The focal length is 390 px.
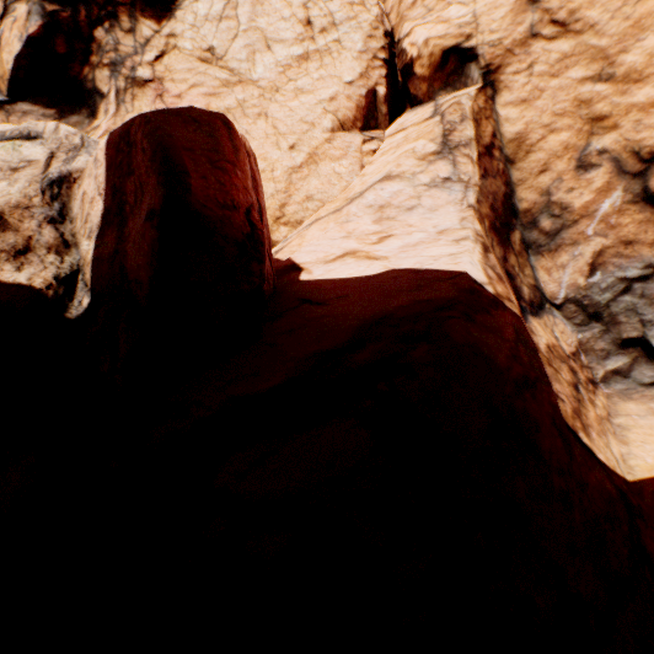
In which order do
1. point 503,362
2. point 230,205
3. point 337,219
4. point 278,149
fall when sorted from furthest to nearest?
1. point 278,149
2. point 337,219
3. point 503,362
4. point 230,205

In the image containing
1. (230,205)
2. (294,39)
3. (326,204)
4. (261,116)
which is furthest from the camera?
(294,39)

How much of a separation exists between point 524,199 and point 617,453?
850cm

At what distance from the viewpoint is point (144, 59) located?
50.0ft

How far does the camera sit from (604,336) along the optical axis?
42.7 ft

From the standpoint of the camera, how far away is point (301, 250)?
9356 mm

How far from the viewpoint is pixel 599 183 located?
13.2m

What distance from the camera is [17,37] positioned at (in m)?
13.7

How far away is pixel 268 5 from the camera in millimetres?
17305

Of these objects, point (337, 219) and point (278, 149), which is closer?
point (337, 219)

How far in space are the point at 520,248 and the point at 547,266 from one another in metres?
1.11

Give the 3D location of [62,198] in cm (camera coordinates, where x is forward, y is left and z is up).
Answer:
(703, 498, 242)

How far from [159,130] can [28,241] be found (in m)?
3.49

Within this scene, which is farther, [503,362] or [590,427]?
[590,427]

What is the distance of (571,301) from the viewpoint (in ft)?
43.7

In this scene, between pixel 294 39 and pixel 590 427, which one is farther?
pixel 294 39

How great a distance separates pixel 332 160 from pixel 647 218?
32.8 feet

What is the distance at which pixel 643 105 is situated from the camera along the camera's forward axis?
42.2 ft

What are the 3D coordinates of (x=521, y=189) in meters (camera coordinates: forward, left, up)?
(13.97, -6.65, 4.76)

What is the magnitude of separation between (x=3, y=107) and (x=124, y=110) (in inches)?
164

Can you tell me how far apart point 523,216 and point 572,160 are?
2257 millimetres

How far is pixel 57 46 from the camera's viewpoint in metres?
14.2

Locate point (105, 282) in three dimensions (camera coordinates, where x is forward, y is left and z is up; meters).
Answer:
(6.02, 3.54, 0.73)
